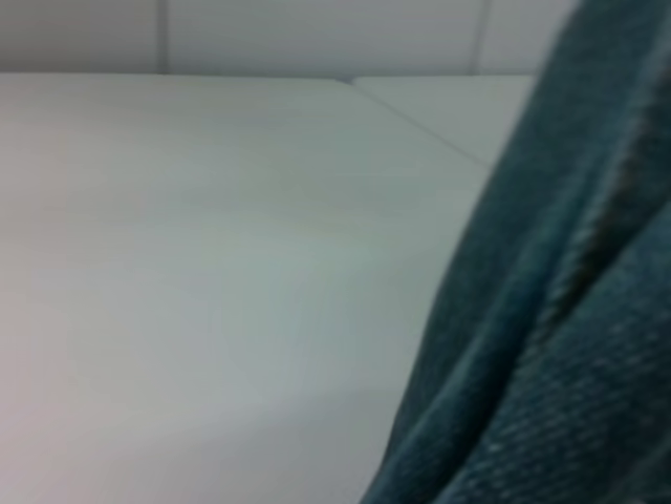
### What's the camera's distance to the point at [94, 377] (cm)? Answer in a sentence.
The point at [94, 377] is at a depth of 24.6 cm.

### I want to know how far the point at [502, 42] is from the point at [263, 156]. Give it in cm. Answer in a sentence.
The vector from the point at [502, 42] to the point at [263, 156] has a length of 41.6 cm.

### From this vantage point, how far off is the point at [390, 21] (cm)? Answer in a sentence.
The point at [390, 21] sits 67.2 cm from the camera.

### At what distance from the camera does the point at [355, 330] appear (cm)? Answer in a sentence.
Along the camera's viewing axis, the point at [355, 330] is 29.7 cm out.

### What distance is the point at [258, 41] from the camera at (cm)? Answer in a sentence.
The camera sees the point at [258, 41] at a depth of 62.1 cm.

